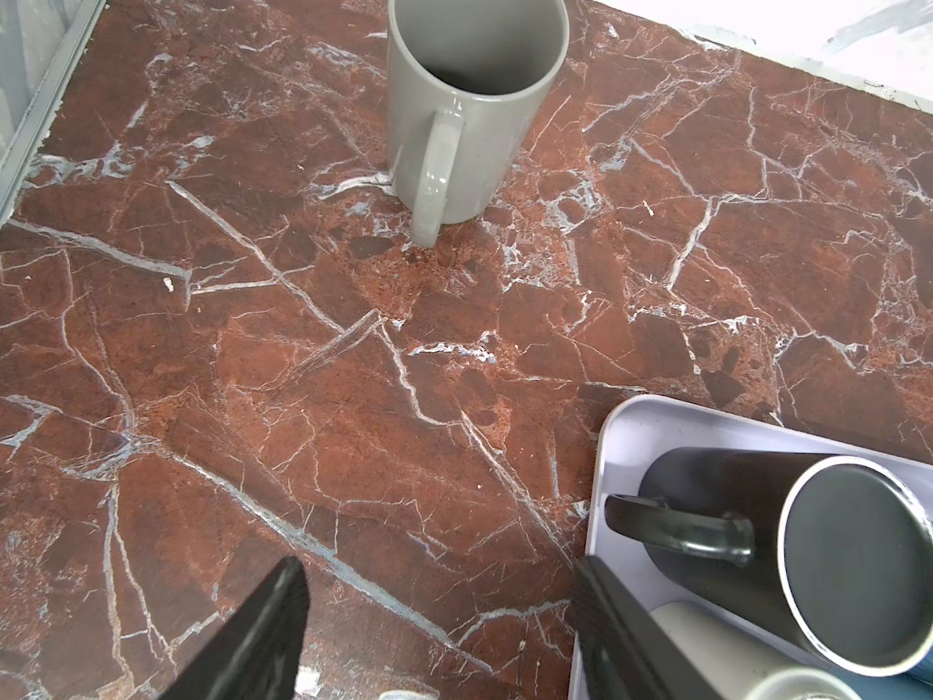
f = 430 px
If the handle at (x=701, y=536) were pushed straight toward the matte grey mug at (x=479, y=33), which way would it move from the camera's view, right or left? Left
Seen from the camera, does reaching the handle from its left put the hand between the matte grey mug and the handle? Yes
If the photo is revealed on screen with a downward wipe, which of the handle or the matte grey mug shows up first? The matte grey mug
